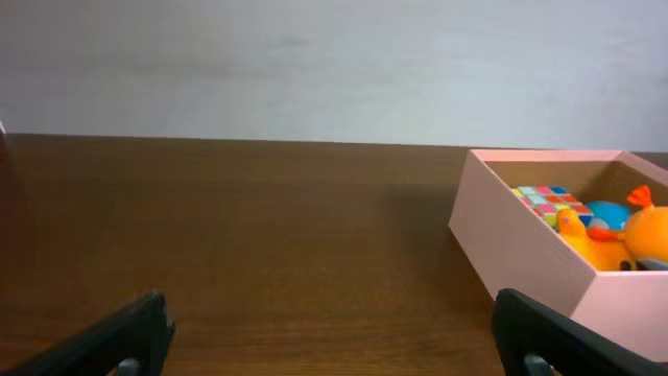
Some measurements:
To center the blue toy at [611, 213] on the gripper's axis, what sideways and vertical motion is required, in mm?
Right 289 millimetres, down 105 millimetres
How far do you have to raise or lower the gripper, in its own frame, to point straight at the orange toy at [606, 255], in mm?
Down 107 millimetres
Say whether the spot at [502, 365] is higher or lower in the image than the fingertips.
Lower
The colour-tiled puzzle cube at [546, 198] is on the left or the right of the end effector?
Right
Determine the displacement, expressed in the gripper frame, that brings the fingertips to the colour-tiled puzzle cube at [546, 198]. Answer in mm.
Right 234 millimetres, down 101 millimetres, forward 258 millimetres
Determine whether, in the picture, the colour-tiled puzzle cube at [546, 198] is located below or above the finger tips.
Above
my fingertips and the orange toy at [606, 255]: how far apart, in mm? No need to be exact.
307 millimetres
